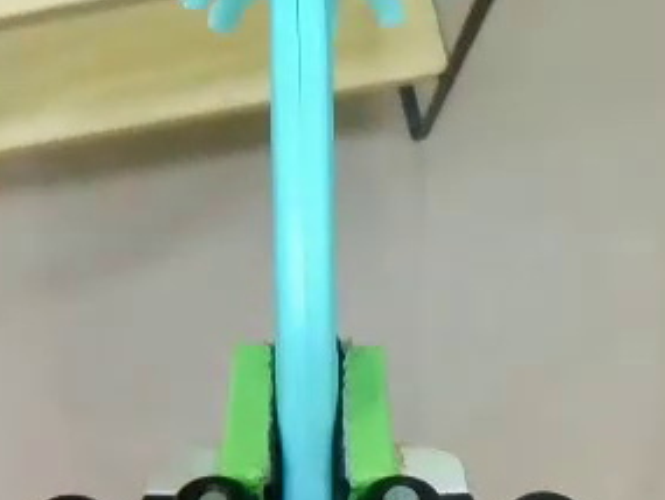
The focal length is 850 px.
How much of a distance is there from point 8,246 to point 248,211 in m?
0.196

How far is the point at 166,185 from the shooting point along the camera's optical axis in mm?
656

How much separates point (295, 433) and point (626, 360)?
0.576m

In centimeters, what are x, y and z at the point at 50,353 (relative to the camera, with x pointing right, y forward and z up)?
(-21.9, 63.5, -8.4)

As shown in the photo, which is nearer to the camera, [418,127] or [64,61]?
[64,61]

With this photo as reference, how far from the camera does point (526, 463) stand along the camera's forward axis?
2.082 ft

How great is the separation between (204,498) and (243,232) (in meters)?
0.547

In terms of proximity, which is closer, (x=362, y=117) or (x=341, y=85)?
(x=341, y=85)

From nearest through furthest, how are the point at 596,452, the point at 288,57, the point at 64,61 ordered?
1. the point at 288,57
2. the point at 64,61
3. the point at 596,452

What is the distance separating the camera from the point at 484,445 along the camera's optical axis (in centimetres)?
63.6

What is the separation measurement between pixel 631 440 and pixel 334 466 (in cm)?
57.5

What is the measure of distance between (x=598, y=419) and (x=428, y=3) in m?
0.349

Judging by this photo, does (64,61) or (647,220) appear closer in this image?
(64,61)

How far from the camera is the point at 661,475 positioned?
635 millimetres

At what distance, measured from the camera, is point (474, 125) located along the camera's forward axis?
2.197 feet

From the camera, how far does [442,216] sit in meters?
0.659

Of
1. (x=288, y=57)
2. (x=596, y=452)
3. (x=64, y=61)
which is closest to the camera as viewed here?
(x=288, y=57)

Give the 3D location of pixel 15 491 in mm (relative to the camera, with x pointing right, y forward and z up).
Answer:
(-246, 620, -195)

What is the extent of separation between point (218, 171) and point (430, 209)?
169mm

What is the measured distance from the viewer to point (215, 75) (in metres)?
0.503

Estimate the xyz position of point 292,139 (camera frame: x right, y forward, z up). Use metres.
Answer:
(-0.006, 0.126, 0.016)

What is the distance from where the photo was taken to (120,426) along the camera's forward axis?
2.067 ft

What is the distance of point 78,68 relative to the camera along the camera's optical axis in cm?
50.1
